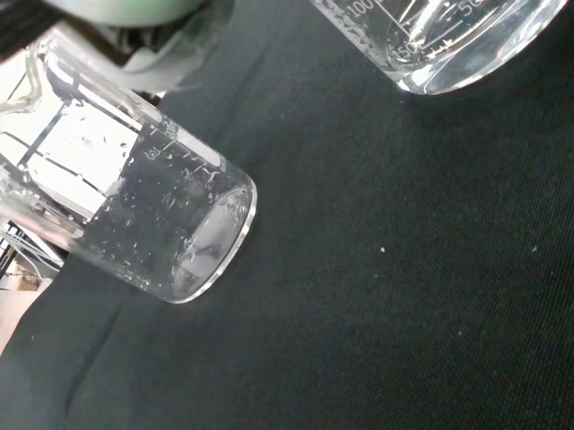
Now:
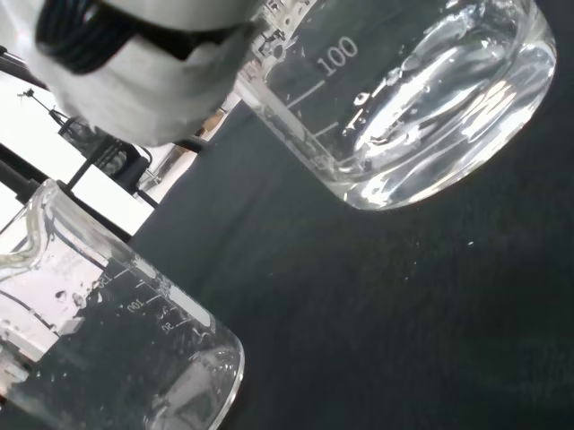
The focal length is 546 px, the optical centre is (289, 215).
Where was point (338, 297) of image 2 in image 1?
[340, 129]
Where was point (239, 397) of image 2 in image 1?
[251, 229]
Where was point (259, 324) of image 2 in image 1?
[271, 163]
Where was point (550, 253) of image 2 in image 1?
[539, 54]
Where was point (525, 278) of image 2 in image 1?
[512, 83]
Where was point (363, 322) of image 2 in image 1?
[361, 149]
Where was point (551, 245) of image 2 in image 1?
[541, 46]
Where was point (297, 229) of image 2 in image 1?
[307, 69]
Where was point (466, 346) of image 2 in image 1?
[449, 156]
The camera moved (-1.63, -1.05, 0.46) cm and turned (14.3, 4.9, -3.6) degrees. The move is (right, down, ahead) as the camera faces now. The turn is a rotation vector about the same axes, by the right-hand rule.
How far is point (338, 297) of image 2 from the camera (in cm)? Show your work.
Same point in image 1: (340, 129)
Lens distortion: small
With the camera's turn undone = (340, 129) rotated by (-14.3, -4.9, 3.6) degrees = (294, 268)
Parallax in x = 294 - 338 = -44 px
Pixels from centre = 294 - 289 = 5 px
Depth = (focal length * move right - pixels from centre * move ahead) / parallax = (546 * (-1.63) - 5 * 0.46) / (-44) = (-889.98 - 2.3) / (-44) = -892.28 / (-44) = 20.3 cm
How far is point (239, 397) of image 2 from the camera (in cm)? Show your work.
Same point in image 1: (251, 229)
Lens distortion: small
With the camera's turn undone = (251, 229) rotated by (-14.3, -4.9, 3.6) degrees = (196, 366)
Parallax in x = 196 - 239 = -43 px
Pixels from centre = 196 - 289 = -93 px
Depth = (focal length * move right - pixels from centre * move ahead) / parallax = (546 * (-1.63) - (-93) * 0.46) / (-43) = (-889.98 - (-42.78)) / (-43) = -847.2 / (-43) = 19.7 cm
